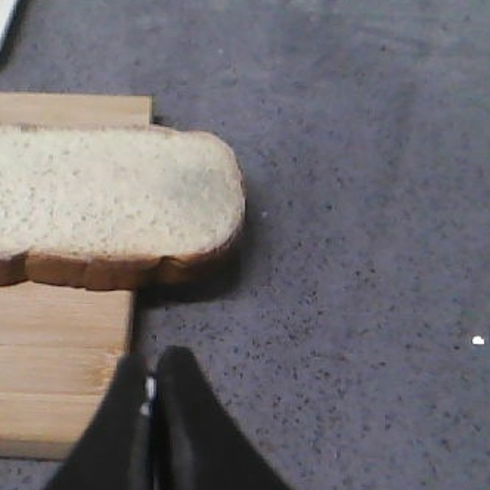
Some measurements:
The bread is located 22.8cm from the end effector's fingertips.
